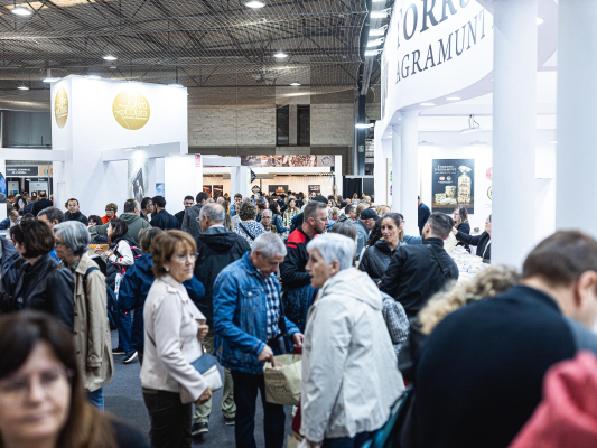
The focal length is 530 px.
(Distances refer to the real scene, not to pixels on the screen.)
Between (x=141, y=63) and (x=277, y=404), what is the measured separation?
16.2 meters

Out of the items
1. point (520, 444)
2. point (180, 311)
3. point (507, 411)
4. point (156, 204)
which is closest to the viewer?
point (520, 444)

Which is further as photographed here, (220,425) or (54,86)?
(54,86)

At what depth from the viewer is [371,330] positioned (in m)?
2.31

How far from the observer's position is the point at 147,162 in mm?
11787

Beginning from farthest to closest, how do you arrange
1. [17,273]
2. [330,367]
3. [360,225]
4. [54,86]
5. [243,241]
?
[54,86], [360,225], [243,241], [17,273], [330,367]

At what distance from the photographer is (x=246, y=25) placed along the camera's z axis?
44.0 ft

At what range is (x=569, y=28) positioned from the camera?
216 cm

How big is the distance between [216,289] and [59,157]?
12.1 m

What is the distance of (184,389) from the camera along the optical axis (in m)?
2.59

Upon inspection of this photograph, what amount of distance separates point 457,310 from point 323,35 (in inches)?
582

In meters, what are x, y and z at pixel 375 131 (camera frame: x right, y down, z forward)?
(2.30, -2.75, 15.72)

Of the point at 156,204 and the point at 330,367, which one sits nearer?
the point at 330,367

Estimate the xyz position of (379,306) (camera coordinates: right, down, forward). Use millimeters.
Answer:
(367, 375, 2411)

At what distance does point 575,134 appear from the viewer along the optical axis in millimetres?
2175

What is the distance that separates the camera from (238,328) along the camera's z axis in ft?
9.66

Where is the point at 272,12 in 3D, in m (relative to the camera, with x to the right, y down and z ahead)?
(-0.65, -5.33, 13.32)

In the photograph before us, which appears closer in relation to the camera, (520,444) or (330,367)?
(520,444)

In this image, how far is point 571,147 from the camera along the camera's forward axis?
7.20 ft

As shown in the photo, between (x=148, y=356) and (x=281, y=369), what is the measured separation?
0.71 metres

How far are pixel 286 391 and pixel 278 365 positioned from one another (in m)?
0.15

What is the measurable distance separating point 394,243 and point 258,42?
12.9 meters

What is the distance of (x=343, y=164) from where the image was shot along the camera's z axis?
26.8 m
